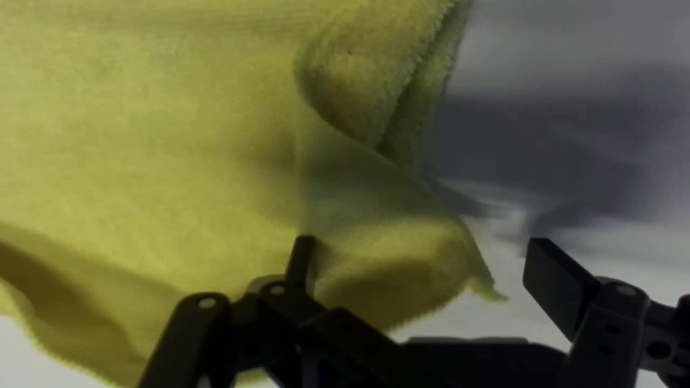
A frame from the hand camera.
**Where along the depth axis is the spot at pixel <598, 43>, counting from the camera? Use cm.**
Depth: 13.6 cm.

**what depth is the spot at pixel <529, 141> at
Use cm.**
It's about 15.3 cm away.

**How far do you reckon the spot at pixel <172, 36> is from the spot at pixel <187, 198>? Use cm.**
Around 6.4 cm, point to point.

